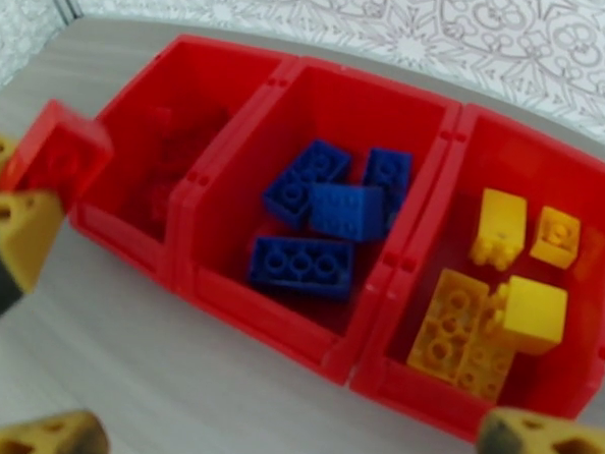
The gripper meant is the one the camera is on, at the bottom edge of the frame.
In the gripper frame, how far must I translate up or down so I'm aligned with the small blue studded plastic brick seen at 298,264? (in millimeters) Move 58 mm down.
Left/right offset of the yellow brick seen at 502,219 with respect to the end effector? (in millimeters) Should be 129 mm to the right.
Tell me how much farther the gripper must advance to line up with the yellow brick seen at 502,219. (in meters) 0.167 m forward.
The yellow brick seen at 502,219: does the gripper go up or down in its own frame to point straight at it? It's down.
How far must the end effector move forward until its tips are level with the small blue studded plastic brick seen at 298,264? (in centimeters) Approx. 17.4 cm.
